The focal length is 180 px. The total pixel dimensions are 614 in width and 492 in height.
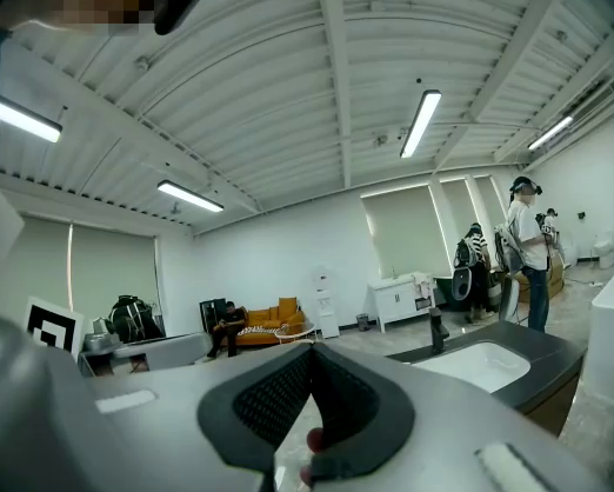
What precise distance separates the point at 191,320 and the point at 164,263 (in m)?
1.362

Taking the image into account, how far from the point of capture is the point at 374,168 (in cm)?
305.2

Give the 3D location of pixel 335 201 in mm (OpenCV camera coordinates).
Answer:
(569, -882, 3451)

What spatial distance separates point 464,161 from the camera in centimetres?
269.5

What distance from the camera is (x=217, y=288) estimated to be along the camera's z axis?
372.0 cm

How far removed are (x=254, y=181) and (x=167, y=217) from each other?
6.997 ft

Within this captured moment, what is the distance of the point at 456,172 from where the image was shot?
2.968m

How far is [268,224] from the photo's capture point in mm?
3664

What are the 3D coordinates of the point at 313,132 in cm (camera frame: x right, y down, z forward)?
(7.2, -140.0, 198.5)

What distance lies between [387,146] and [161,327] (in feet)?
17.188

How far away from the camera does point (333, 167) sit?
284.3cm

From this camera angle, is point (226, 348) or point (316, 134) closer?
point (316, 134)

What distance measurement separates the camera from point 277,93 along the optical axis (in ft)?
4.482

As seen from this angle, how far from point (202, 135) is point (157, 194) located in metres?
1.527

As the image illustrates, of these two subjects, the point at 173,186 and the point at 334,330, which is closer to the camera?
the point at 173,186

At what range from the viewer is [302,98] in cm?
147.0

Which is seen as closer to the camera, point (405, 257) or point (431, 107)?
point (431, 107)

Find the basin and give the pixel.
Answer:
(476, 363)
